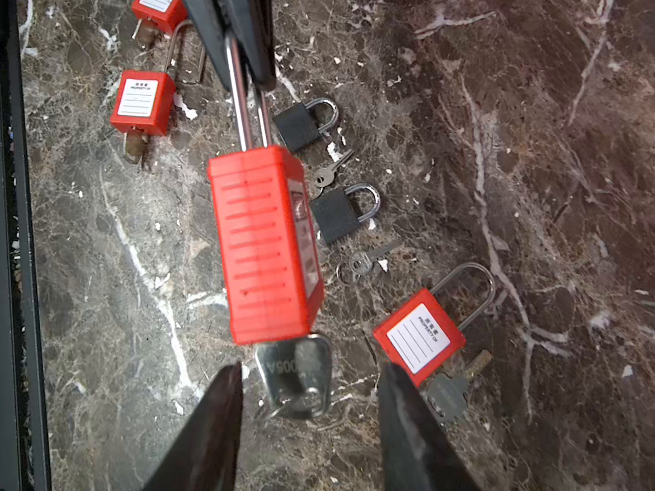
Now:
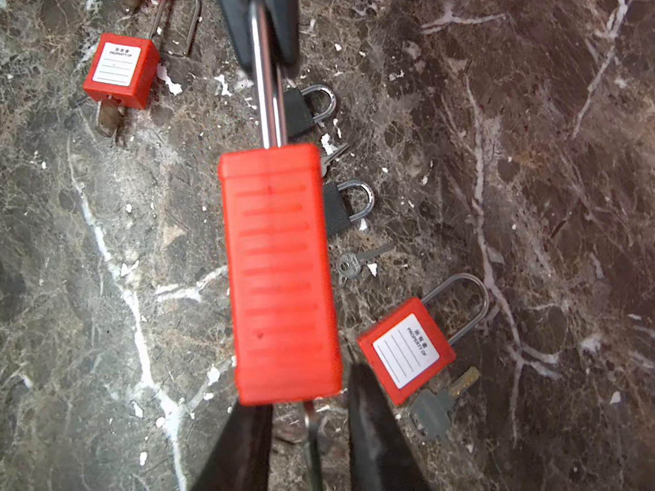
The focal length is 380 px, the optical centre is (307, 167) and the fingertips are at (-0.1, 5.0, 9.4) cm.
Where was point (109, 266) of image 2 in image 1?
[144, 280]
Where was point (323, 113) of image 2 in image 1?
[327, 124]
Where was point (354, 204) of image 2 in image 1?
[362, 205]
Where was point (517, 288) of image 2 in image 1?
[523, 273]
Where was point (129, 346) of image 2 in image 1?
[167, 351]
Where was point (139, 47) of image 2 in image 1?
[156, 80]
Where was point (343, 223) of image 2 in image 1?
[352, 225]
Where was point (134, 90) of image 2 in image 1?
[155, 119]
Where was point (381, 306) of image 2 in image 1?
[394, 299]
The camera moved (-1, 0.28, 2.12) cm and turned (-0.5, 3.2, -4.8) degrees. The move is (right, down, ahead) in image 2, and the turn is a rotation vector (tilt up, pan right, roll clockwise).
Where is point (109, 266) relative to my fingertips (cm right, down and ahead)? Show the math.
Same point in image 1: (144, 280)
Lens distortion: small
Corrected for the turn = (144, 280) rotated by (0.5, -3.2, 4.8) degrees = (110, 264)
Disparity in y = 264 - 266 = -2 px, too small to triangulate
Estimated depth ≈ 25.6 cm
Right of the camera ≈ -13.3 cm
Down from the camera ≈ 6.2 cm
Offset = (right, down, depth) - fingertips = (-13.3, 6.2, 25.6) - (-0.1, 5.0, 9.4) = (-13.2, 1.2, 16.2) cm
Between the fingers? no
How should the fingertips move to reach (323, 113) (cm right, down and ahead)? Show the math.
Same point in image 1: (327, 124)
Lens distortion: small
Corrected for the turn = (327, 124) rotated by (0.5, -3.2, 4.8) degrees = (309, 122)
Disparity in x = 309 - 323 = -14 px
Pixels from centre = 309 - 307 = 2 px
Depth = (focal length * move right - pixels from centre * move ahead) / disparity = (380 * (-1) - 2 * 2.12) / (-14) = (-380 - 4.24) / (-14) = -384.24 / (-14) = 27.4 cm
Right of the camera ≈ 1.2 cm
Down from the camera ≈ -3.7 cm
Offset = (right, down, depth) - fingertips = (1.2, -3.7, 27.4) - (-0.1, 5.0, 9.4) = (1.3, -8.7, 18.0) cm
Between the fingers? no
